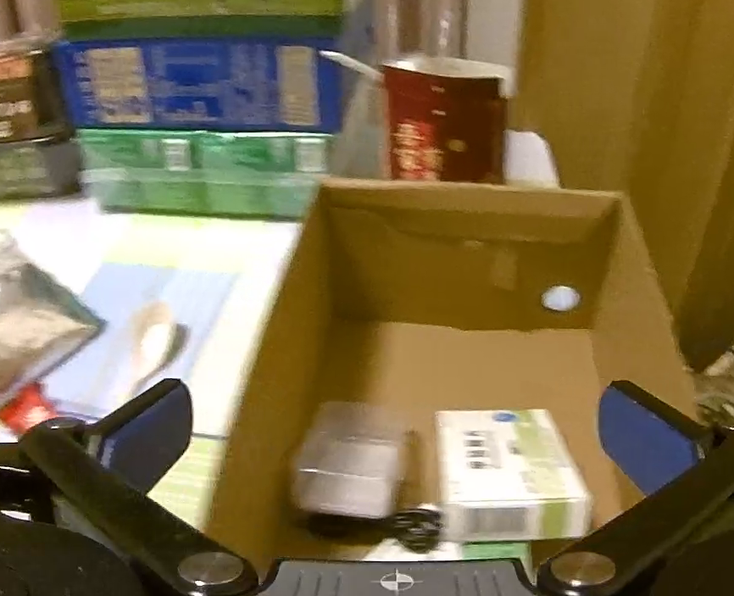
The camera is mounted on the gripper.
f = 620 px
Query: depth check: the white plastic spoon at (147, 334) vs the white-green medicine box at (512, 469), which is farther
Result: white plastic spoon
Query: depth check: the silver foil pouch at (8, 325) vs the open cardboard box at (271, 325), which is farther
Result: silver foil pouch
Query: depth check: the white charger at (350, 458) vs the red bag at (444, 122), which is farther
Result: red bag
Query: depth check: the surface at (503, 442) vs the surface at (304, 281), which is farther
Result: surface at (304, 281)
Query: depth check: the surface at (640, 328) vs the surface at (175, 137), which is farther
Result: surface at (175, 137)
Query: depth check: the surface at (37, 140) vs the surface at (695, 139), which is farther
Result: surface at (695, 139)
